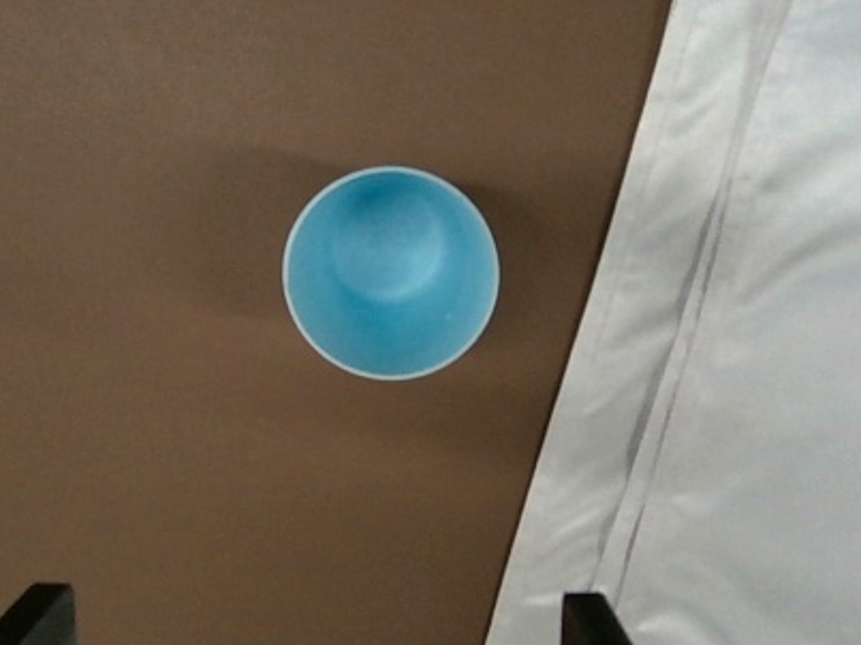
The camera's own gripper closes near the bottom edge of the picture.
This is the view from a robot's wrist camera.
From the hand's current position, the cloth at (842,131) is to the right.
For the arm to point straight at the cloth at (842,131), its up/down shift in the gripper's own frame is 12.6 centimetres up.
The in-plane displacement between the gripper axis and the blue cup at (392,255) amounts to 1.9 centimetres to the right and 7.1 centimetres up.
In the gripper's forward direction, the gap from the tips to the blue cup at (392,255) measures 21.4 centimetres.
